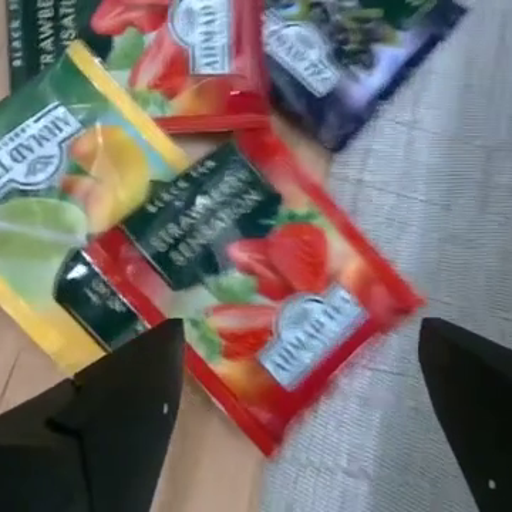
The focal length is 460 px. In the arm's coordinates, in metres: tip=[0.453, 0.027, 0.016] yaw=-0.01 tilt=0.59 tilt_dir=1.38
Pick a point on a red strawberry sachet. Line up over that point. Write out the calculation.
Red strawberry sachet: at (259, 290)
Spot straight below the gripper: (299, 338)
Error right in the picture: about -0.011 m
Error up in the picture: about 0.013 m
Picture right, in the arm's axes = (cos(yaw), sin(yaw)) = (cos(-0.01), sin(-0.01)) = (1.000, -0.010)
Picture up, in the arm's axes = (-sin(yaw), cos(yaw)) = (0.010, 1.000)
Move = error right * picture right + error up * picture up = -0.011 * (1.000, -0.010) + 0.013 * (0.010, 1.000) = (-0.011, 0.013) m
New position = tip + move = (0.453, 0.027) + (-0.011, 0.013) = (0.442, 0.040) m
Distance to move = sqrt((-0.011)^2 + 0.013^2) = 0.017 m
Lined up to begin with (within 0.02 m)? 0.017 < 0.02, so yes
